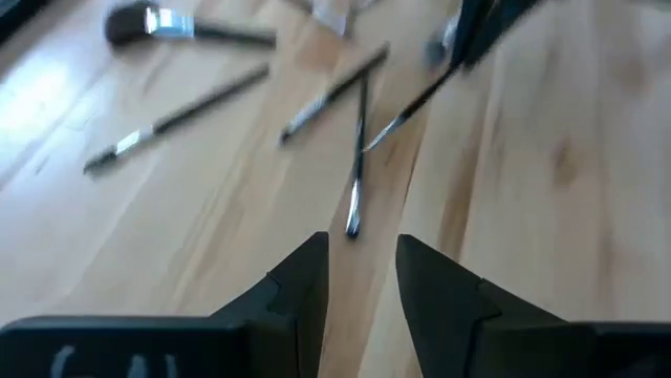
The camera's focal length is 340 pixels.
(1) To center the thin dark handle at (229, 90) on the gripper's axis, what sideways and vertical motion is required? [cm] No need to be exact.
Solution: The alignment correction needed for the thin dark handle at (229, 90) in the tool frame is 10 cm left and 4 cm up.
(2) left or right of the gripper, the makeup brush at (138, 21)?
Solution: I'd say left.
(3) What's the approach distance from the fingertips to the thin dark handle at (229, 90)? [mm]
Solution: 193 mm or so.
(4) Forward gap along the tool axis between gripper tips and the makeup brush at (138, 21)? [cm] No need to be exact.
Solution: Approximately 23 cm.
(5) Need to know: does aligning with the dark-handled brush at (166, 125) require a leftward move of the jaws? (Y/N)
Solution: Y
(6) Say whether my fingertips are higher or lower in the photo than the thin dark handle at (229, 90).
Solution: The fingertips are lower in the photo.
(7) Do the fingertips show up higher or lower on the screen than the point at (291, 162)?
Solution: In the photo, the fingertips appear lower than the point at (291, 162).
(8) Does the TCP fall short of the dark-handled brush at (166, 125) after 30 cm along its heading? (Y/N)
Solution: N
